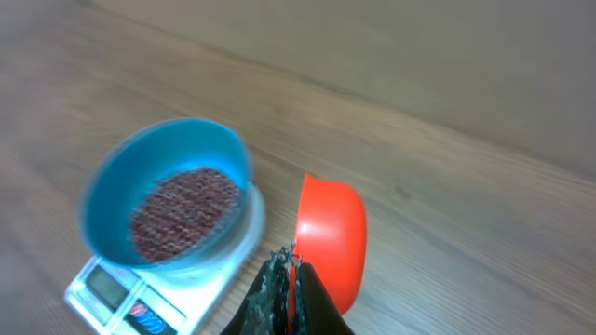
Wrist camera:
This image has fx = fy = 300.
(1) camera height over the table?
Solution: 13.1 in
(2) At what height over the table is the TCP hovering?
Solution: 9.3 in
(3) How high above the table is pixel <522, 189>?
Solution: 0.0 in
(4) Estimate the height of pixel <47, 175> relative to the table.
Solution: 0.0 in
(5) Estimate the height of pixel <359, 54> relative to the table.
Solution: 3.0 in
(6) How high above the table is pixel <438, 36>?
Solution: 5.0 in
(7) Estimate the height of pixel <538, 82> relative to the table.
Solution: 3.9 in
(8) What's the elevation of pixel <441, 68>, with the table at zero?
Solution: 3.4 in
